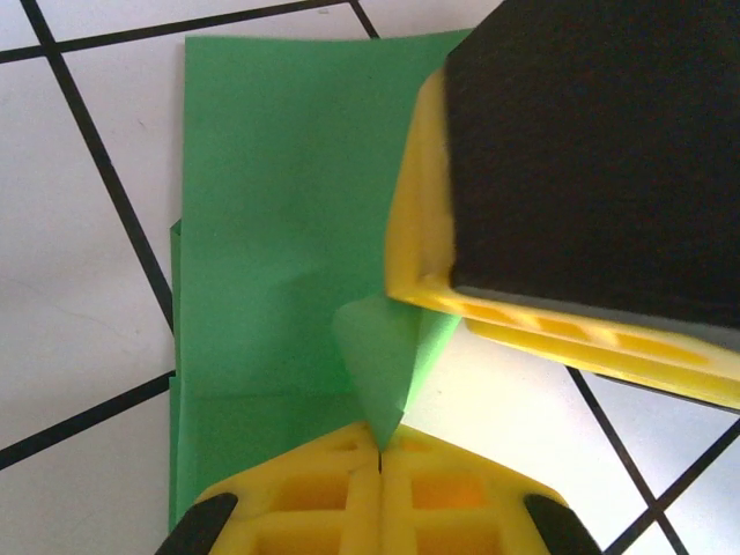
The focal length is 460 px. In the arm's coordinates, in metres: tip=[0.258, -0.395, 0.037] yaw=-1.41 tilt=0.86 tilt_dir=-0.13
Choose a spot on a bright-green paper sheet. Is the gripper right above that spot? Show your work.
Bright-green paper sheet: at (296, 352)
Going straight down, the gripper lands at: (340, 446)
Offset right in the image ≈ -0.013 m
Offset up in the image ≈ 0.023 m
Image right, in the arm's axes = (cos(yaw), sin(yaw)) = (cos(-1.41), sin(-1.41)) = (0.160, -0.987)
Image up, in the arm's axes = (-sin(yaw), cos(yaw)) = (0.987, 0.160)
Move = offset right · image right + offset up · image up = -0.013 · (0.160, -0.987) + 0.023 · (0.987, 0.160) = (0.021, 0.017) m
Target = tip + move = (0.258, -0.395) + (0.021, 0.017) = (0.279, -0.378) m
Length of the move = √(0.021² + 0.017²) = 0.027 m
Lined up (within 0.02 m)? 0.027 ≥ 0.02, so no
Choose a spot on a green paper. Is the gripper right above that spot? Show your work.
Green paper: at (391, 341)
Going straight down, the gripper lands at: (340, 446)
Offset right in the image ≈ -0.003 m
Offset up in the image ≈ 0.018 m
Image right, in the arm's axes = (cos(yaw), sin(yaw)) = (cos(-1.41), sin(-1.41)) = (0.160, -0.987)
Image up, in the arm's axes = (-sin(yaw), cos(yaw)) = (0.987, 0.160)
Move = offset right · image right + offset up · image up = -0.003 · (0.160, -0.987) + 0.018 · (0.987, 0.160) = (0.017, 0.006) m
Target = tip + move = (0.258, -0.395) + (0.017, 0.006) = (0.275, -0.389) m
Length of the move = √(0.017² + 0.006²) = 0.018 m
Lined up (within 0.02 m)? 0.018 < 0.02, so yes
